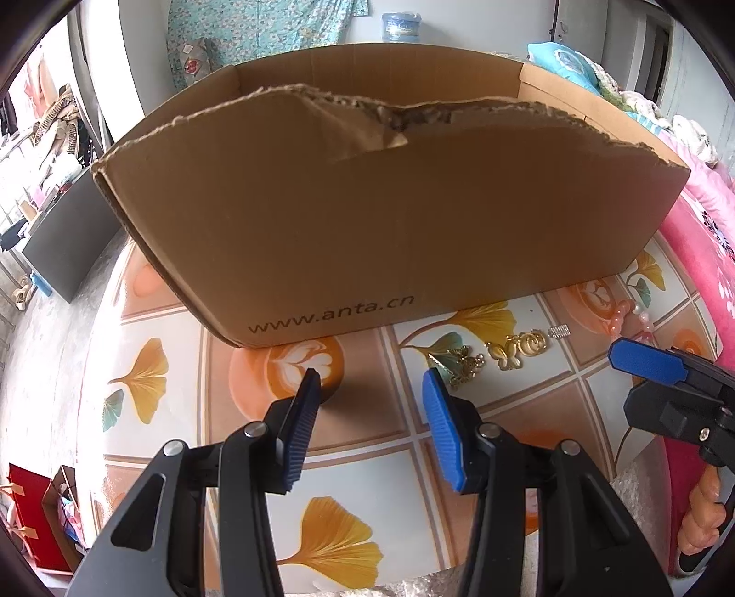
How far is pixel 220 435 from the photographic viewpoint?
0.110 m

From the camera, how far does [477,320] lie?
0.143m

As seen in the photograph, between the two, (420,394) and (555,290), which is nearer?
(420,394)

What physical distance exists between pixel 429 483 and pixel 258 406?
0.275ft

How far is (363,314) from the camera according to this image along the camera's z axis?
0.127m

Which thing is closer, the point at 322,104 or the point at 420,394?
the point at 322,104

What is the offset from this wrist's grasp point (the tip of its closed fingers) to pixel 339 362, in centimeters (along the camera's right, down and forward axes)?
(-1.3, -0.9, 0.1)

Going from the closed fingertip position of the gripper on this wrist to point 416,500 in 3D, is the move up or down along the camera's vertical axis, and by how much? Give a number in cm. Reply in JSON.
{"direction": "down", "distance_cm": 4.5}

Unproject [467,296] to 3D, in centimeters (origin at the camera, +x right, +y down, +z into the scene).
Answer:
(5.0, -0.6, 13.4)

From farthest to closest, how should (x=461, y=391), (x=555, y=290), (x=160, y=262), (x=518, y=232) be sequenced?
(x=555, y=290) → (x=461, y=391) → (x=518, y=232) → (x=160, y=262)

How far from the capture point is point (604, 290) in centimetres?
15.3

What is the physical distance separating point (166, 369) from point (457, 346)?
0.160m

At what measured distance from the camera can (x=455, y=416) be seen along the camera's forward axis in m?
0.085

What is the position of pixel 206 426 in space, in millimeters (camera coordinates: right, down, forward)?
(-79, 57, 112)

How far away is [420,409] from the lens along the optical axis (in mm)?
118

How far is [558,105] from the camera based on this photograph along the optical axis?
16.6 cm

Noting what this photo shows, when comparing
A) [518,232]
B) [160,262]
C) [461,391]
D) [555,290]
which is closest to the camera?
[160,262]

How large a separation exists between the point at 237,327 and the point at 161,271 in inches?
1.75

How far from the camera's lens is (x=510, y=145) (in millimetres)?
63

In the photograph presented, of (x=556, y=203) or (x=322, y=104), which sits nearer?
(x=322, y=104)

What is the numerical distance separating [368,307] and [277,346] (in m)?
0.052

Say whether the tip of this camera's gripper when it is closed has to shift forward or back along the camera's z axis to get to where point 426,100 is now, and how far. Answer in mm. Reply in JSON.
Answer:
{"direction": "forward", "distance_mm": 86}

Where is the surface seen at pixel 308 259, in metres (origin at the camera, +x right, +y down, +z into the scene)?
(-0.019, -0.016, 0.090)

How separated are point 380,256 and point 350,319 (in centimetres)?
4.1

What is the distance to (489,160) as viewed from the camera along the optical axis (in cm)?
6.7

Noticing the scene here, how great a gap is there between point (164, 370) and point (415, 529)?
0.150 m

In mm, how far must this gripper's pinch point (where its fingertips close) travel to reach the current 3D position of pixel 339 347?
22
